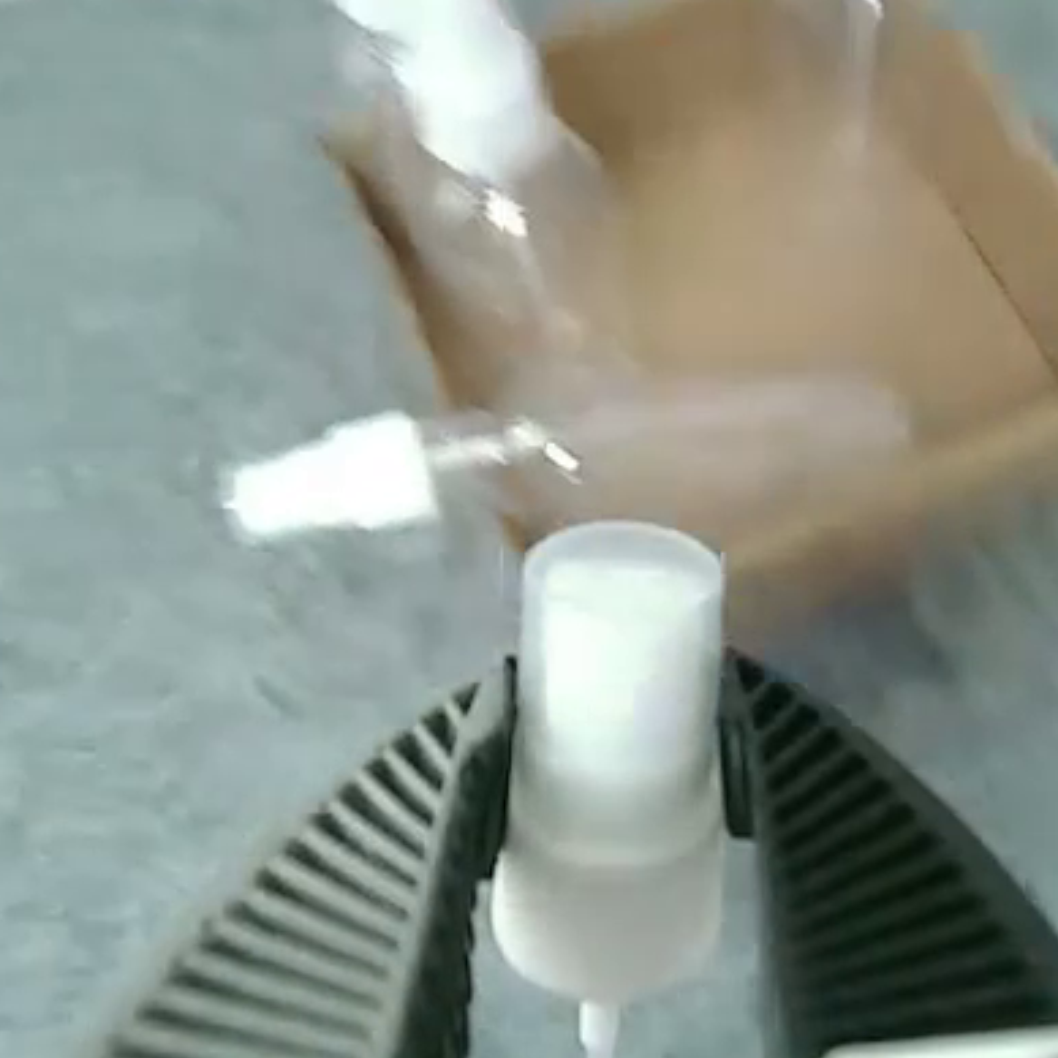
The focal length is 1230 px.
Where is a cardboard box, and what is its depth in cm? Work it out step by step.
Pixel: (939, 265)
Endpoints: (634, 346), (1034, 142)
Apparent size = √((1034 - 634)² + (346 - 142)²) = 449 px
Real size ≈ 10.0 cm
Depth = focal length × real size / apparent size = 1230 × 10.0 / 449 = 27.4 cm
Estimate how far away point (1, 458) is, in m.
0.28
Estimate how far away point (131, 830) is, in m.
0.26
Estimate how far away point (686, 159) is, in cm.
29.9
